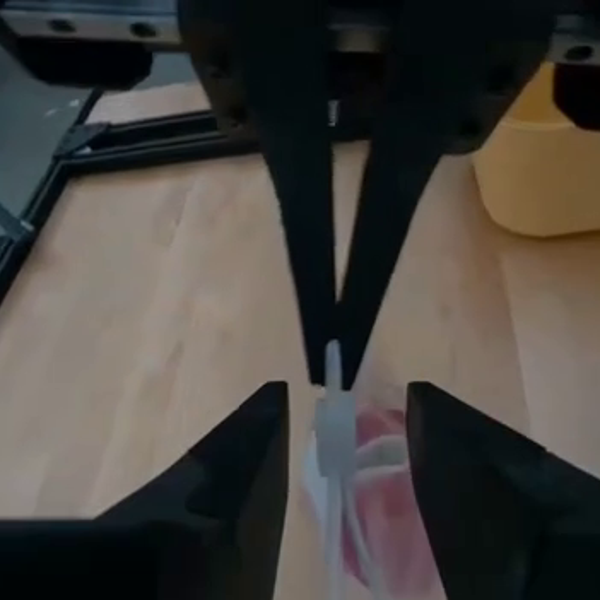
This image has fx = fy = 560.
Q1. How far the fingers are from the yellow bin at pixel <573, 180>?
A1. 36.2 cm

